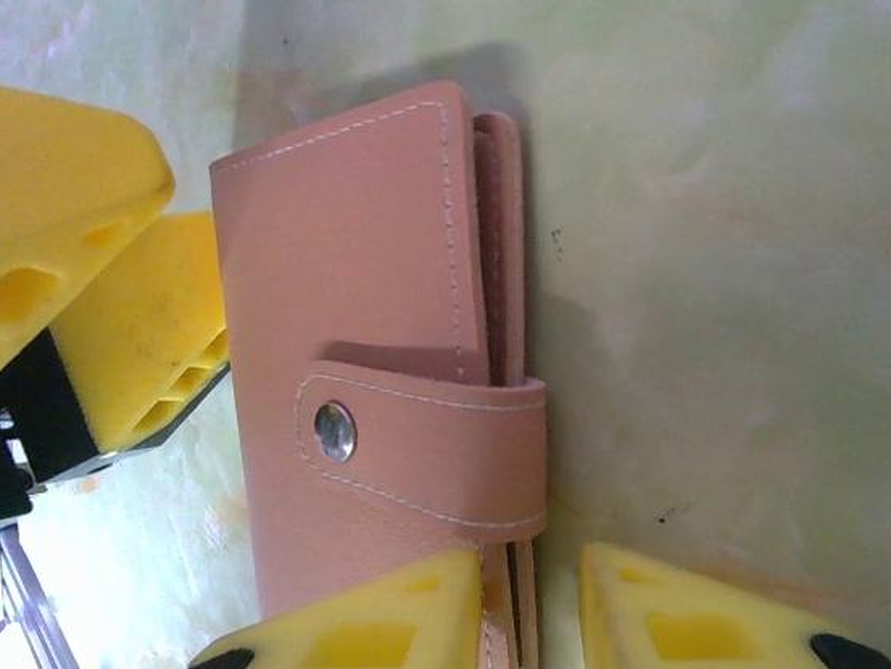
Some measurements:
Question: How far forward along the tool axis does the card holder at [343, 297] sit relative to the gripper's fingertips?
Answer: 1.1 inches

Question: Checking alignment with the card holder at [343, 297]: does the arm go left or right?
Answer: left

Question: up or down in the picture so the gripper points at the card holder at [343, 297]
Answer: up

